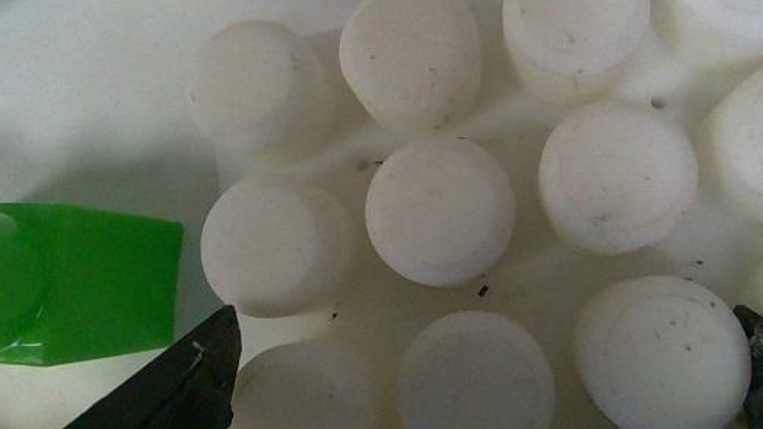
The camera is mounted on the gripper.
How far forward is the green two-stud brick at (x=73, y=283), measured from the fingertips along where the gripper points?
0.011 meters
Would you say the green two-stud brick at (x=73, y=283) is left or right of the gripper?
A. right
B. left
B
